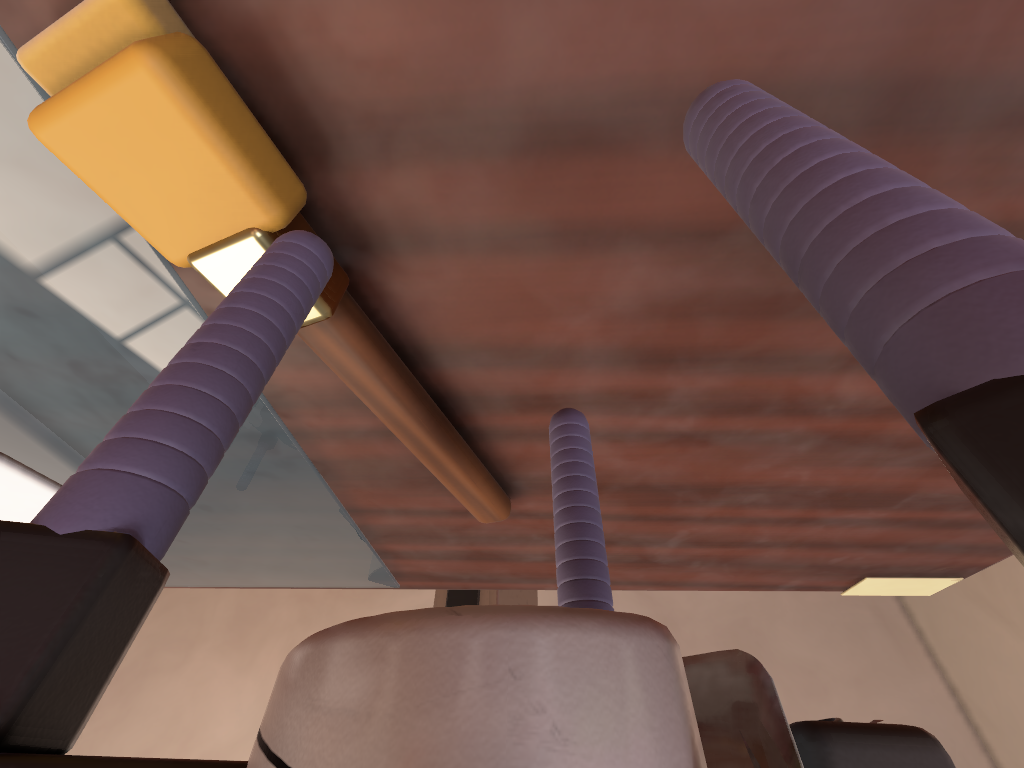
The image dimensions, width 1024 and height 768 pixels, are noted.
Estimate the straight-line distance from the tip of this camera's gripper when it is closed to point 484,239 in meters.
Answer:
0.040

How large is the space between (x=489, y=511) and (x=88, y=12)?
273 mm

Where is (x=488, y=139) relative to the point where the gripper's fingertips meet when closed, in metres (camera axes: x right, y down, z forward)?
(-0.012, -0.050, 0.002)

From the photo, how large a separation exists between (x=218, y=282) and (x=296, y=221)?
3.4 cm

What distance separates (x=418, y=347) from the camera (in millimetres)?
207

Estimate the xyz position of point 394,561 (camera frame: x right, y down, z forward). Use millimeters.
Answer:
(-115, 174, 408)

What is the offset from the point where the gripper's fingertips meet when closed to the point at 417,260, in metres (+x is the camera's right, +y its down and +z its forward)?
(-0.043, -0.019, 0.035)

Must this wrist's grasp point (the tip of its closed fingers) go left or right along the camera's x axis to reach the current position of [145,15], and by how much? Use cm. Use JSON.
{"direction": "left", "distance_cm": 9.8}

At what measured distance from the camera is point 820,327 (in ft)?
0.632

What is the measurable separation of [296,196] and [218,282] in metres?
0.042

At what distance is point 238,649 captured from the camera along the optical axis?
2.184 m

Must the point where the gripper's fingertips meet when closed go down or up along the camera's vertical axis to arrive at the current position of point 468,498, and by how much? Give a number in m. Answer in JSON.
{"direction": "down", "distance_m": 0.107}

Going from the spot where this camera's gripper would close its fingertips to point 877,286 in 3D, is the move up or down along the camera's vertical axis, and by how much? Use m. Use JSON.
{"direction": "down", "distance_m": 0.022}

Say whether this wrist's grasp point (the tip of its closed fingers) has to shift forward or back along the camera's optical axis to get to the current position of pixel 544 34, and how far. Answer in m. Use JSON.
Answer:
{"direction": "back", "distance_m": 0.018}

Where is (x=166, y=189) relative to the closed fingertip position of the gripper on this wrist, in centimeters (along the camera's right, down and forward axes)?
(-10.8, -2.7, -1.2)

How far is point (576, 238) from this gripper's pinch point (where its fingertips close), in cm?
4.3

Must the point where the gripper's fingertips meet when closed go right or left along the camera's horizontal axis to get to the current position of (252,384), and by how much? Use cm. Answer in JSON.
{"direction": "left", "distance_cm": 5.8}

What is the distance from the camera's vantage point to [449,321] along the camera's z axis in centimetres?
19.5

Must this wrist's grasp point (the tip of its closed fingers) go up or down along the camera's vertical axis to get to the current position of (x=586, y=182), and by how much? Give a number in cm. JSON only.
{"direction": "up", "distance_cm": 4.0}

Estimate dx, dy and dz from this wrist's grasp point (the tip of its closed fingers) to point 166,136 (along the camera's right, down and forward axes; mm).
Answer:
(-99, -36, -23)
